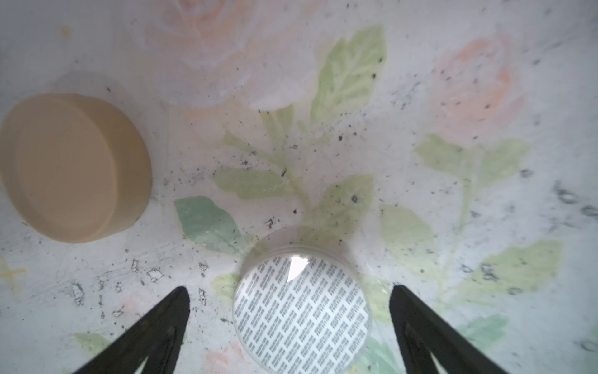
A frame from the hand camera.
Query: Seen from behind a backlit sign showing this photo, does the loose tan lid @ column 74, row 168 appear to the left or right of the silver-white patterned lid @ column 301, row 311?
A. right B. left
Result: A
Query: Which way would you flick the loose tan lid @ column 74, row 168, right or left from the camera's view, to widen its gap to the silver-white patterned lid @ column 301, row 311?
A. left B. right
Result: A
